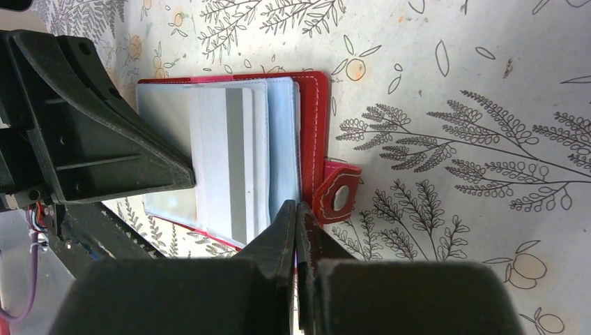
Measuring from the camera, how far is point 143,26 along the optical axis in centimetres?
21.8

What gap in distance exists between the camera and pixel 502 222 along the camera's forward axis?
0.107 m

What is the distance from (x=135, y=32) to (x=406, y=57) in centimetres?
20.6

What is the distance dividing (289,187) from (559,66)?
111 millimetres

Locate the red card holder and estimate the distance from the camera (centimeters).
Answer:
(313,115), 14.1 centimeters

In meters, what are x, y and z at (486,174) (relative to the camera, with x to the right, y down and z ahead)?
(0.068, 0.001, 0.108)

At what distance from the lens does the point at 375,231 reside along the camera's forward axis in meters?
0.136

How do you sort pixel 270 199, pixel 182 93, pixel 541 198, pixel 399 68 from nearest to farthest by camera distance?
pixel 541 198, pixel 399 68, pixel 270 199, pixel 182 93

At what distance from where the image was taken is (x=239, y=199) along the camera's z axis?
0.166m

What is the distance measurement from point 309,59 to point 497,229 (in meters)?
0.106

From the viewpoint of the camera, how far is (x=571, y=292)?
0.325 feet

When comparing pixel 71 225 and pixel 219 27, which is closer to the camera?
pixel 219 27

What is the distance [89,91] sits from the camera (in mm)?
181

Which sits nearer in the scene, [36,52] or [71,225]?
[36,52]

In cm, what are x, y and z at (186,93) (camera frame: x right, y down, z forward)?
(-6.7, -4.6, 18.0)

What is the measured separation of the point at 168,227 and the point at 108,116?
97 millimetres

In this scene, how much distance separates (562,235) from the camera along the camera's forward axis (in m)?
0.098

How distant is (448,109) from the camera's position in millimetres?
112
